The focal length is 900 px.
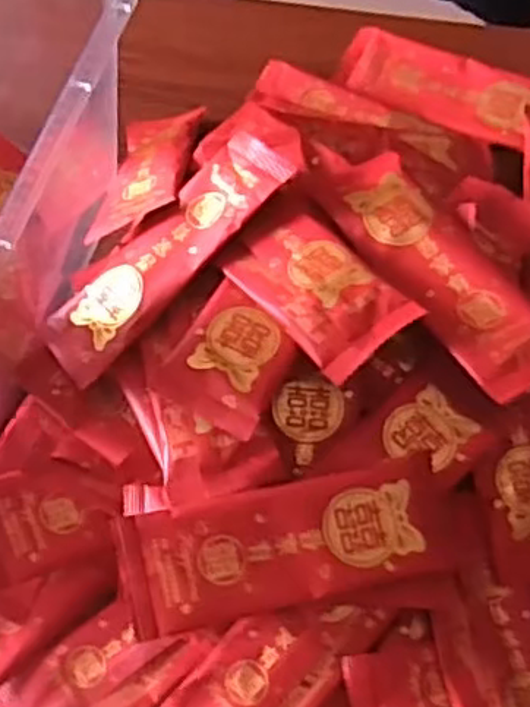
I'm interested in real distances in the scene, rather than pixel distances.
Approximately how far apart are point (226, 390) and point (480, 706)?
0.163 meters

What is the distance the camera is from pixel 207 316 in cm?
38.3

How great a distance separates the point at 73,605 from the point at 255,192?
20.0cm

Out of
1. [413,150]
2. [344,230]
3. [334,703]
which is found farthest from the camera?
[413,150]

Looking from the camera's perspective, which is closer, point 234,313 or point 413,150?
point 234,313

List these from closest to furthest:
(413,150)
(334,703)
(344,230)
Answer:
(334,703) → (344,230) → (413,150)

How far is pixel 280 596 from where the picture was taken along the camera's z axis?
1.172 feet

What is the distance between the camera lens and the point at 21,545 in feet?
1.235

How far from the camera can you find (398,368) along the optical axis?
0.407m

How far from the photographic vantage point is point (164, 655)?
38.4cm

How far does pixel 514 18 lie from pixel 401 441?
743 mm

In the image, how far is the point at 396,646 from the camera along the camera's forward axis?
0.371 meters

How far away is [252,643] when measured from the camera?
368 millimetres

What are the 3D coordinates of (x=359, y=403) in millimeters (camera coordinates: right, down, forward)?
(41, 22, 398)

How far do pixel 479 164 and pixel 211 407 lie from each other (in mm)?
229

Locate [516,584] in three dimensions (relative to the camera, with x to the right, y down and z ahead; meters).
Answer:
(0.107, 0.099, 0.390)

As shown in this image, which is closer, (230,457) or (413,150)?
(230,457)

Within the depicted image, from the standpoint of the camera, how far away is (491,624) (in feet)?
1.244

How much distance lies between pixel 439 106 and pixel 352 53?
0.062 metres

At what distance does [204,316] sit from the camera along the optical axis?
1.258 feet

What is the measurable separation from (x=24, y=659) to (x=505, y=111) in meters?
0.385

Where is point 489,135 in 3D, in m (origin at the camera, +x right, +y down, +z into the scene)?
(0.125, -0.122, 0.517)

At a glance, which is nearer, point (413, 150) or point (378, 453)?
point (378, 453)
